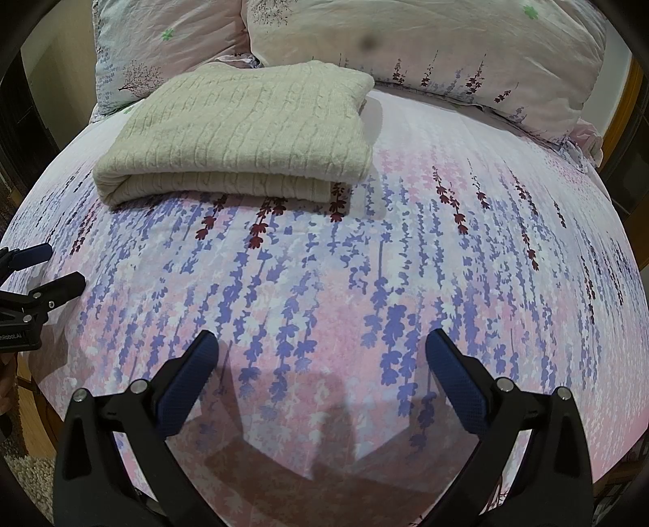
Seen from the camera, point 369,310 lies at a depth of 120 mm.
From the viewpoint of this photo, point 396,444 is 87 mm away.
The camera's distance to point 166,89 comes out to 166 mm.
The depth of point 397,116 is 227 mm.
